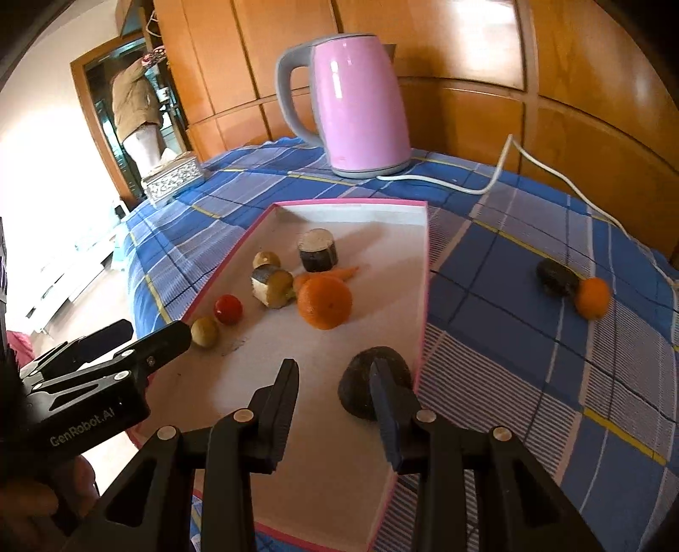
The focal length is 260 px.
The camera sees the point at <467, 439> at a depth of 67 mm.
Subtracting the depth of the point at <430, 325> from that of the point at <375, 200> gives 81 mm.
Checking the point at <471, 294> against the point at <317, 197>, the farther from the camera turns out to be the point at <317, 197>.
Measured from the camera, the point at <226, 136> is 913 mm away.
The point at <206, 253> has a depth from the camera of 317 mm.
